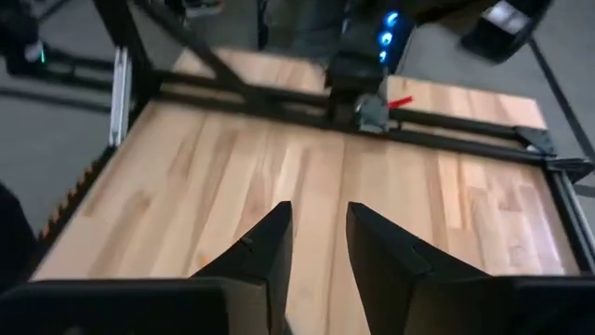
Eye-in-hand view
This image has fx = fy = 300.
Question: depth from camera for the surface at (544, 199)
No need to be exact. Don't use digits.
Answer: nineteen inches

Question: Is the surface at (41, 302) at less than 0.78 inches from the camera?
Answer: no

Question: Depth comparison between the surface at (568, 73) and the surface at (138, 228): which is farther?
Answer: the surface at (568, 73)

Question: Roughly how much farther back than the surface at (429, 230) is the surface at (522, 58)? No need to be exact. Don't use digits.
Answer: sixty-five inches

